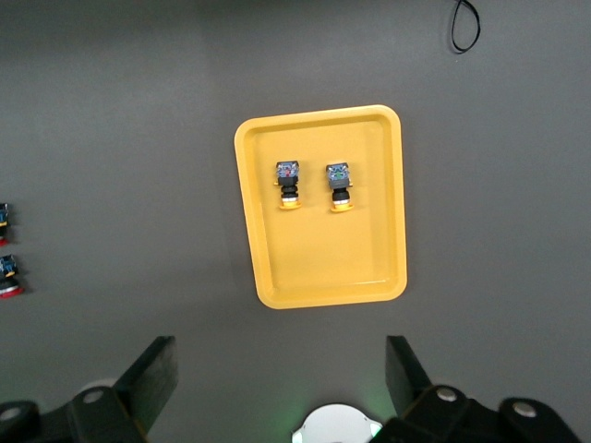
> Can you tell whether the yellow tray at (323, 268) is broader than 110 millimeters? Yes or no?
Yes.
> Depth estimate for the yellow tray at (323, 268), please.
Approx. 65.3 centimeters.
